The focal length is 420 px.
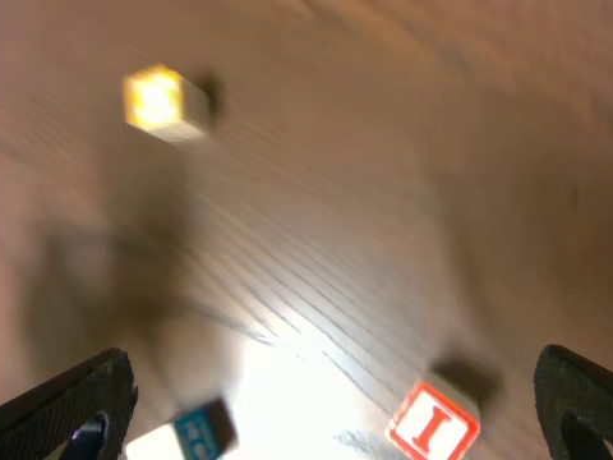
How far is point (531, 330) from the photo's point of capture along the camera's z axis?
187mm

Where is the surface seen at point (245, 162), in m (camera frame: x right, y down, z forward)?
(-0.035, -0.040, 0.248)

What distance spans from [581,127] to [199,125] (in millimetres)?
206

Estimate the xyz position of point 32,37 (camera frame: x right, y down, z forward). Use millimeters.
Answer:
(-206, -145, 321)

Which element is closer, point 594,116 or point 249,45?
point 594,116

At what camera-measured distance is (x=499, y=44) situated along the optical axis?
0.668 ft

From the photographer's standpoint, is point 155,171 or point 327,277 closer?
point 327,277

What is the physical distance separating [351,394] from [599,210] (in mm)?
149

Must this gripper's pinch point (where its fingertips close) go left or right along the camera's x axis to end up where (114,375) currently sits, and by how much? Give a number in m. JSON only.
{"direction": "left", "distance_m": 0.046}

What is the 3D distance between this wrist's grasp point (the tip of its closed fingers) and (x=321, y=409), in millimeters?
138

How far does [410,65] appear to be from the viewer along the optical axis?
8.61 inches

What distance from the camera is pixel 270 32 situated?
0.822 ft

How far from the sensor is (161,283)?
0.261 m

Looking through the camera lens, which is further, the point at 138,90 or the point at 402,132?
the point at 138,90

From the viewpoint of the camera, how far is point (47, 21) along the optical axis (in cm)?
31.7

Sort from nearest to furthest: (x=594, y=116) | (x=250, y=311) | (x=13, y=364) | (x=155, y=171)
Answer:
(x=594, y=116) → (x=250, y=311) → (x=155, y=171) → (x=13, y=364)

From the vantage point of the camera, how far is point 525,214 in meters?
0.193

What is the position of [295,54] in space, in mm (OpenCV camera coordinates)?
(-6, -103, 243)

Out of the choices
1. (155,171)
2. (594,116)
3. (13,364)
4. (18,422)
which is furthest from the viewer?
(13,364)

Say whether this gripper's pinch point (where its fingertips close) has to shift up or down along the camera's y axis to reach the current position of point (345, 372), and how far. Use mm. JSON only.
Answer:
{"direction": "down", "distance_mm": 40}

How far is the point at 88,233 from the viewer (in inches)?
11.22

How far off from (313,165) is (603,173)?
142mm

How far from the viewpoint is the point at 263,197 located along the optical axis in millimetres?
242

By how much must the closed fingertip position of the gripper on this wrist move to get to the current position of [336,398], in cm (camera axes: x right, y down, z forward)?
(1.1, 5.4, 12.2)

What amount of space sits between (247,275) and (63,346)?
14.5cm

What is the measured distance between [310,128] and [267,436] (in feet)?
0.566

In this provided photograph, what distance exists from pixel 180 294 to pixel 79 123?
0.146m
